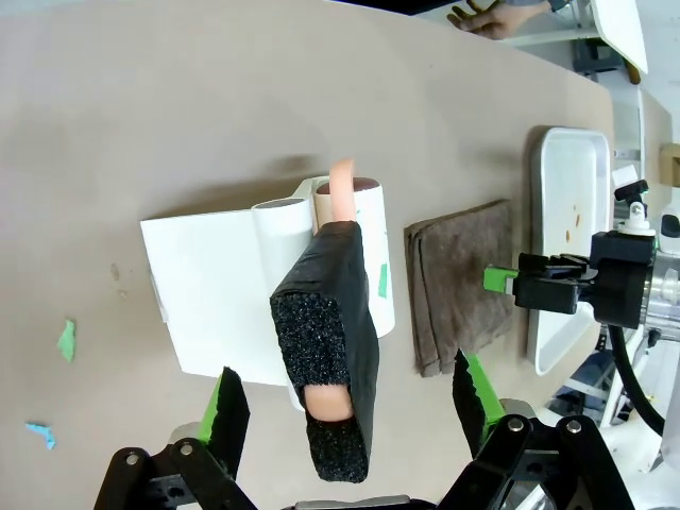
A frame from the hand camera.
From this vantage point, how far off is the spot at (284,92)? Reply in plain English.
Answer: Looking through the camera, the spot at (284,92) is about 245 millimeters away.
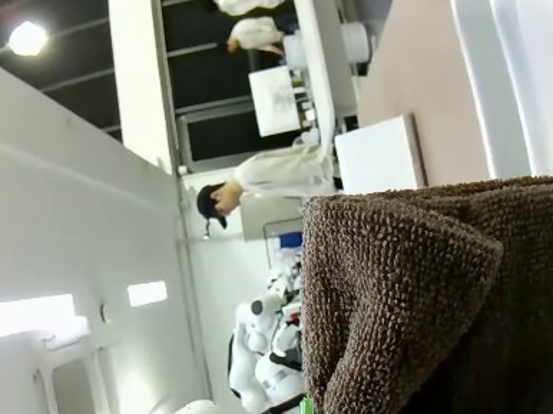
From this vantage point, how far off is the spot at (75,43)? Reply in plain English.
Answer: Looking through the camera, the spot at (75,43) is about 5298 millimeters away.
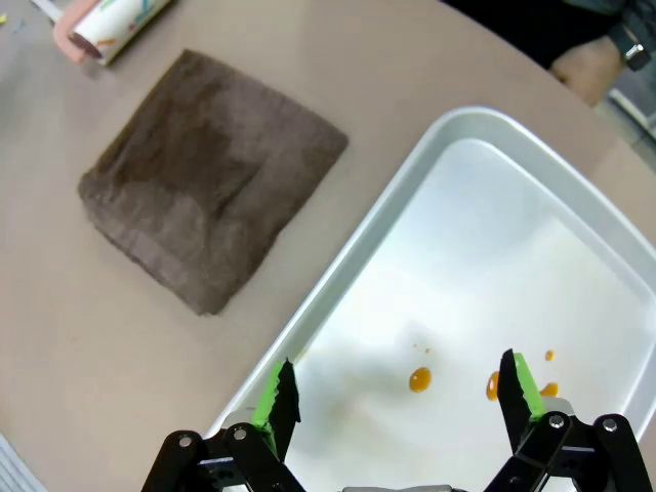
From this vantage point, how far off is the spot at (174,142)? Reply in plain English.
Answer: Looking through the camera, the spot at (174,142) is about 260 millimeters away.
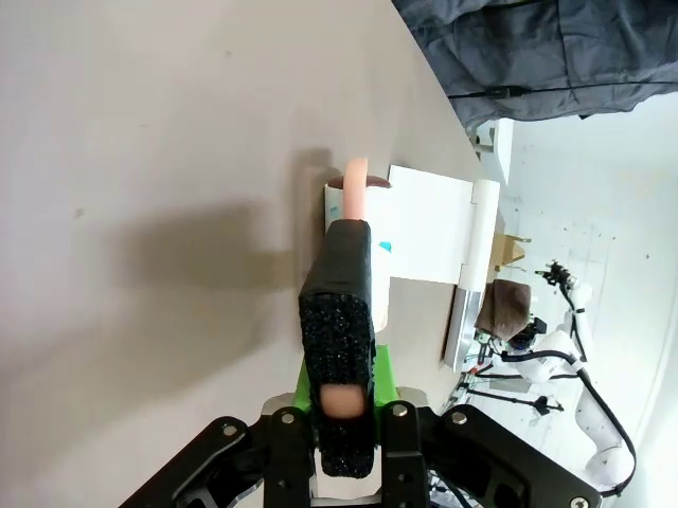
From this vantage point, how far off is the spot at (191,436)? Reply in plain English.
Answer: Looking through the camera, the spot at (191,436) is about 175 millimeters away.
